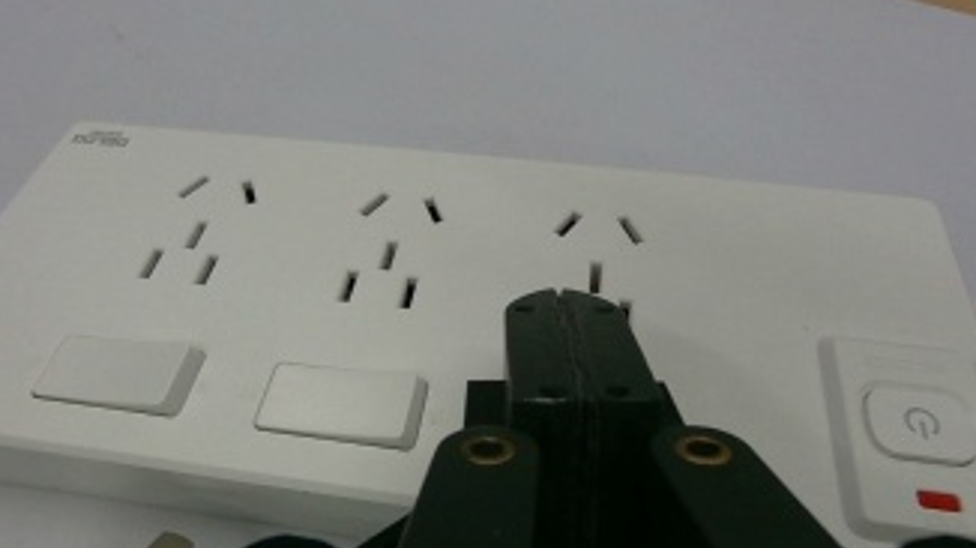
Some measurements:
[request] I need the width of the power button.
[reply] My estimate is 18 mm.
[request] Quick one: depth of the power button?
[reply] That's 114 mm.
